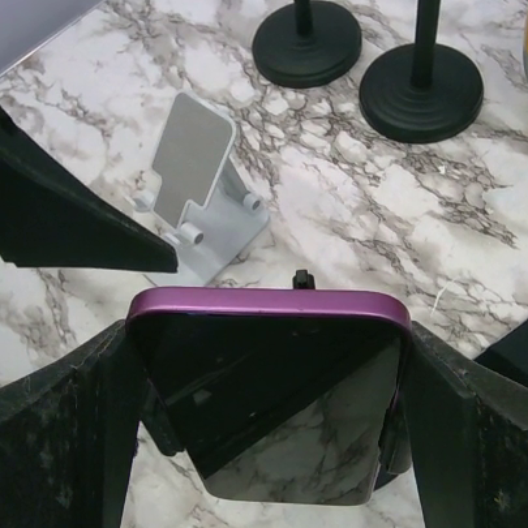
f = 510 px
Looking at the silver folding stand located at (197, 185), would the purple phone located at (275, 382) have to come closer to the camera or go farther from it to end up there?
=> farther
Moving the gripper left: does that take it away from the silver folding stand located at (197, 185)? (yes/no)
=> no
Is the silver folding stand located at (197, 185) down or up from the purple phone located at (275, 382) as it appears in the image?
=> up
